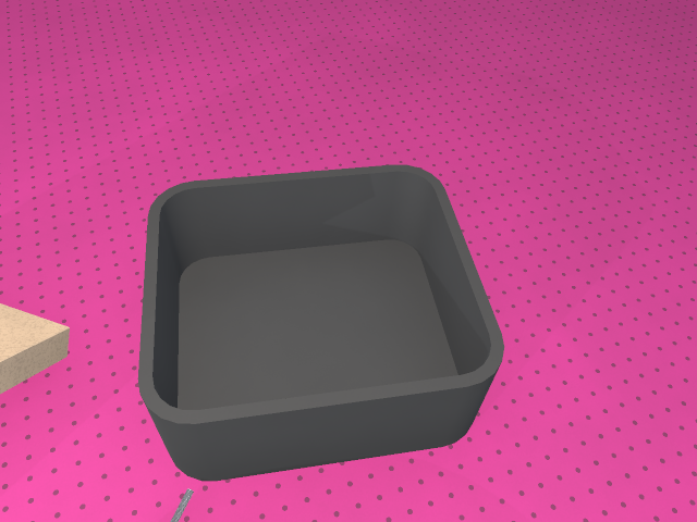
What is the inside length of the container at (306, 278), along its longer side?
About 5.0 in.
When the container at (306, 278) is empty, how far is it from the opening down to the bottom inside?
About 2.0 in.
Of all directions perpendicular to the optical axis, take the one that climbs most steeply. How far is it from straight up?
About 50 deg.
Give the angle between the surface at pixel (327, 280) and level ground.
About 0 deg.
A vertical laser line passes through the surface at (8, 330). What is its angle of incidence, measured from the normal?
About 34 deg.
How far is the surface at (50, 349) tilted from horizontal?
About 90 deg.
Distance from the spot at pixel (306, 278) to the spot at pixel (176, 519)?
About 5.0 in.
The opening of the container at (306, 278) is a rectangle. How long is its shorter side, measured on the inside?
About 4.4 in.
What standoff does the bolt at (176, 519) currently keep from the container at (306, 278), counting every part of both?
About 0.2 in.
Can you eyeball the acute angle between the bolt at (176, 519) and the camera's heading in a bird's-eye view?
About 16 deg.
